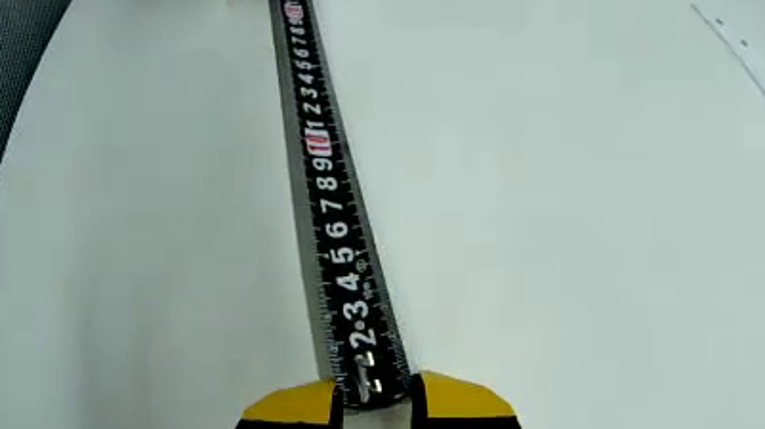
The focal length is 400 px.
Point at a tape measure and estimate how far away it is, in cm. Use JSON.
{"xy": [346, 283], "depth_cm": 13.5}
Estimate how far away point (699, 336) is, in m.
0.13
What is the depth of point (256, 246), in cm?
14.7
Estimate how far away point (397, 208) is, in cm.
15.7
